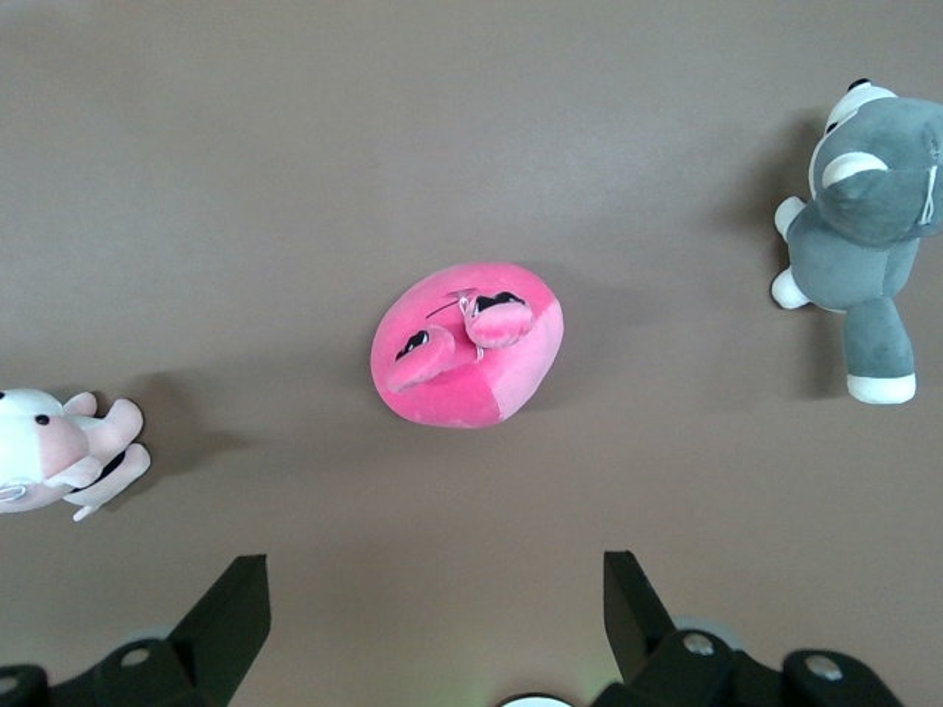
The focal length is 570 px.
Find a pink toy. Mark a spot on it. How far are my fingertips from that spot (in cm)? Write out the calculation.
Where the fingertips would meet: pixel (437, 563), depth ≈ 16.4 cm
Pink toy: pixel (467, 355), depth ≈ 45.9 cm
Ahead = object depth − fingertip depth = 45.9 − 16.4 = 29.5 cm
Right of the fingertips ≈ 0.5 cm
Down from the fingertips ≈ -6.0 cm
Total distance = √(ahead² + right² + down²) = √(29.5² + 0.5² + (-6.0)²) = 30.1 cm
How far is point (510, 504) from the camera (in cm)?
64.9
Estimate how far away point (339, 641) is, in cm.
69.4
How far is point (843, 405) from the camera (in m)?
0.61
